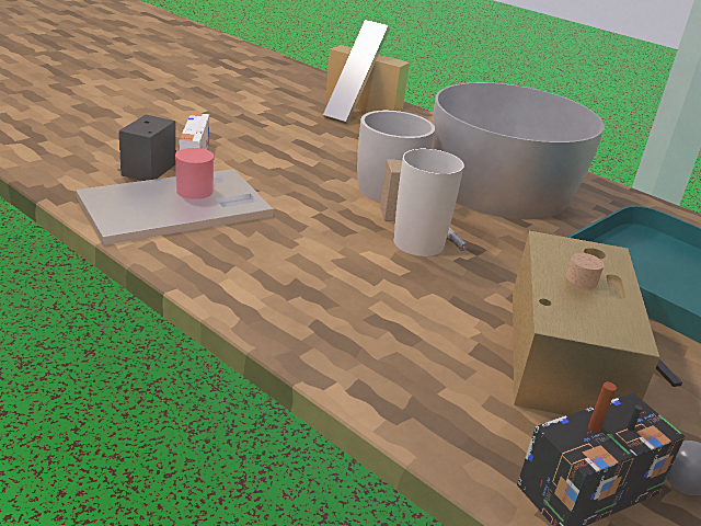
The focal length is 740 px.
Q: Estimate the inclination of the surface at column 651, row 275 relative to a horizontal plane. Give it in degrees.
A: 0
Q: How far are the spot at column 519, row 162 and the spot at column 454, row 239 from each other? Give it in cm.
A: 12.5
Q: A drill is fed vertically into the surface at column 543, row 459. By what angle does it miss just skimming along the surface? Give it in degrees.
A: 0
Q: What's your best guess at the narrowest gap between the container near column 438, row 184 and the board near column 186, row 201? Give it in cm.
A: 14.4
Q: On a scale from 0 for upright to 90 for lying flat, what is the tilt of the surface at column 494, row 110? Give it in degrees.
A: 6
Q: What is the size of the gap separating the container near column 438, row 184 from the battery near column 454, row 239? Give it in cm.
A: 0.9
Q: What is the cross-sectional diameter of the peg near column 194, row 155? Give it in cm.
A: 4.4
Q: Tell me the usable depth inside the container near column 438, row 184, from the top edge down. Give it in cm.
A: 9.7
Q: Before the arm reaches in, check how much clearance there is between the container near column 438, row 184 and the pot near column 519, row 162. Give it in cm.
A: 7.8
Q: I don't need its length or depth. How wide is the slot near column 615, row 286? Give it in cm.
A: 1.4
